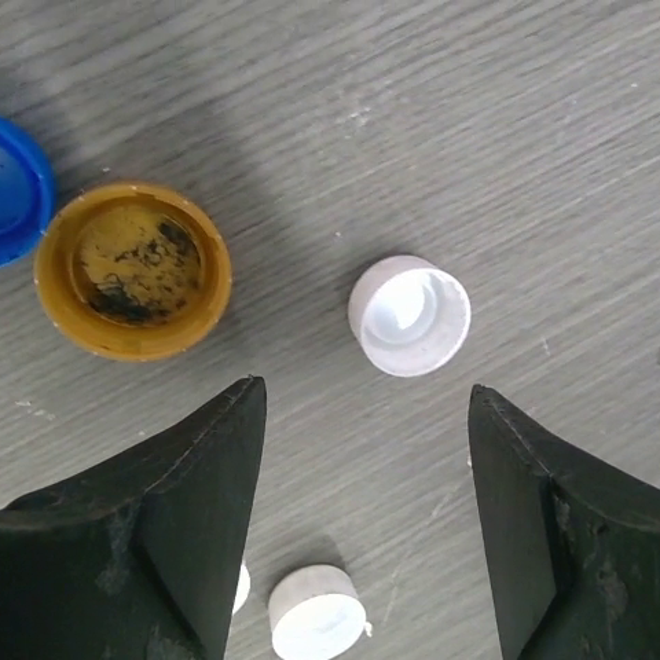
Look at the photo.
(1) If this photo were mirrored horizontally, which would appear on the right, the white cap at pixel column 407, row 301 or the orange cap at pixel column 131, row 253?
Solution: the orange cap
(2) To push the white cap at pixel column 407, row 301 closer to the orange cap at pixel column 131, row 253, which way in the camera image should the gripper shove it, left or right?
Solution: left
